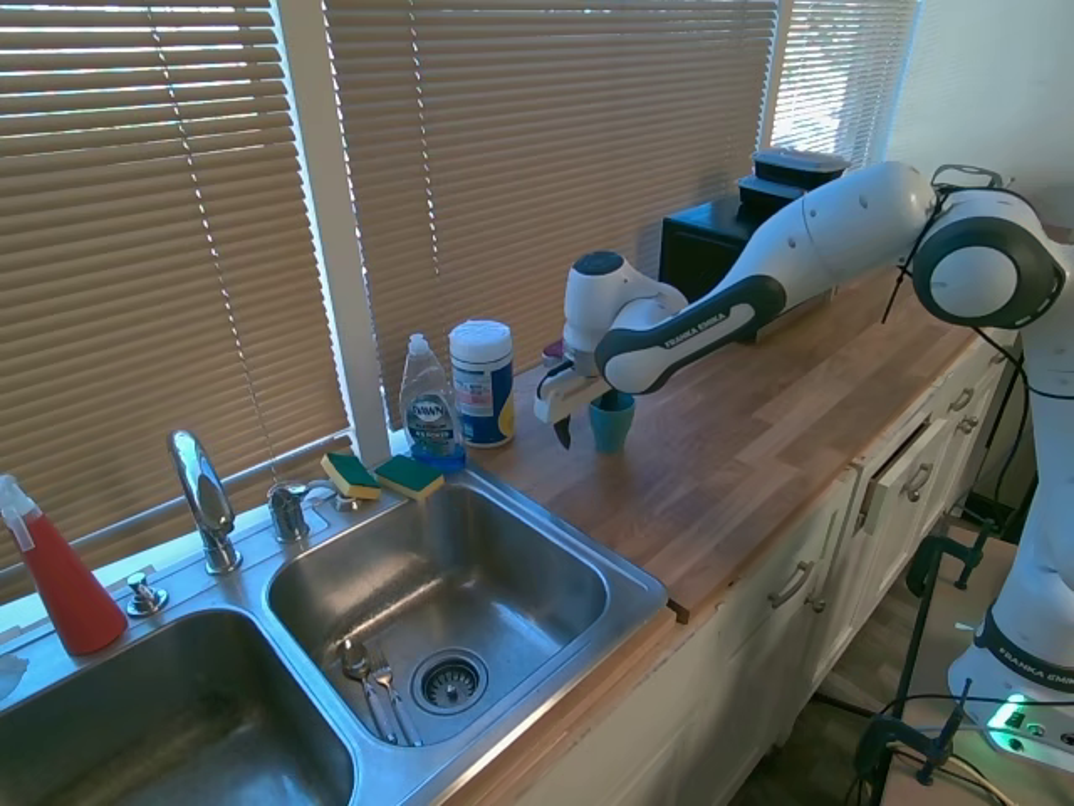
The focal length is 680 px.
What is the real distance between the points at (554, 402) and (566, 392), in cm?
2.6
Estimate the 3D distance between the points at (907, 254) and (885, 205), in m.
0.067
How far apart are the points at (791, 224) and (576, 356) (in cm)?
35.7
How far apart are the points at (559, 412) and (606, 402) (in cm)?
12.9
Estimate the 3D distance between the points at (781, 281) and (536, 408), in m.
0.423
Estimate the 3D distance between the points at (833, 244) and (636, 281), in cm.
26.5
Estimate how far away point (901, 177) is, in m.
0.680
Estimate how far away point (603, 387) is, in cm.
108.4
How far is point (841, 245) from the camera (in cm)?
71.5
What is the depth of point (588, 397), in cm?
107.2
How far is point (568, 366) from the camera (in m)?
1.011
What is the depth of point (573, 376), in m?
1.017
